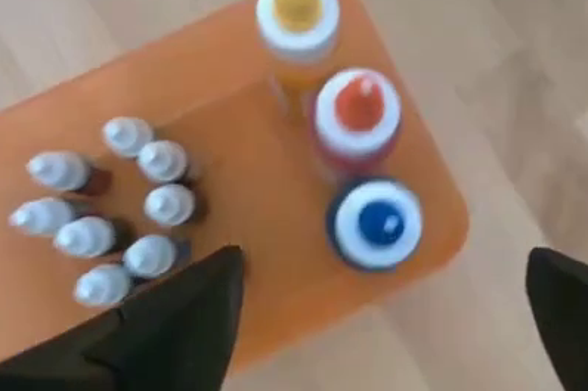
Query: Tell me the sideways distance I'd have to cover to line up with the orange plastic tray at <9, 145>.
Result: left: 182 mm
Query: Robot, is the blue cap at <380, 223> under 70 mm from your finger tips?
Result: yes
Query: By how much should the gripper move forward to bring its tips level with the orange plastic tray at <9, 145>?
Result: about 138 mm
